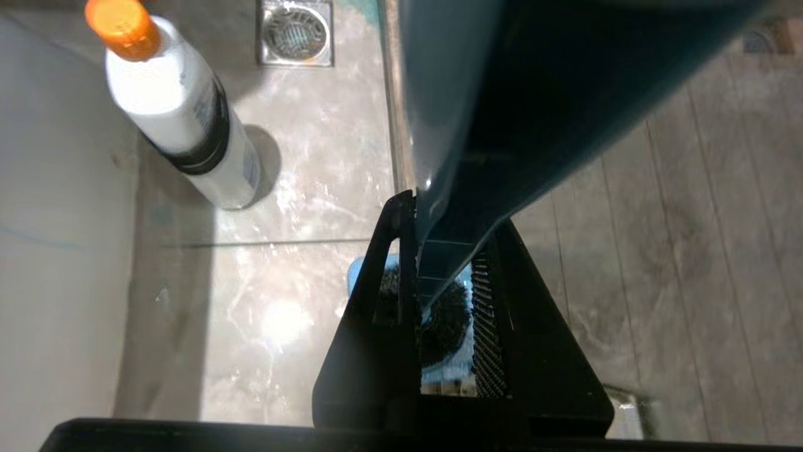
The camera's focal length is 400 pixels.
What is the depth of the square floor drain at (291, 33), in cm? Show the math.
Real size ≈ 9.2 cm
Edges: (257, 33), (332, 33)
Size in the image = 332 - 257 = 75 px
Distance = focal length * real size / size in the image = 400 * 9.2 / 75 = 49.1 cm
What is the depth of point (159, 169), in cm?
44.5
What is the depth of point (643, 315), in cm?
49.3
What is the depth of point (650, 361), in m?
0.482
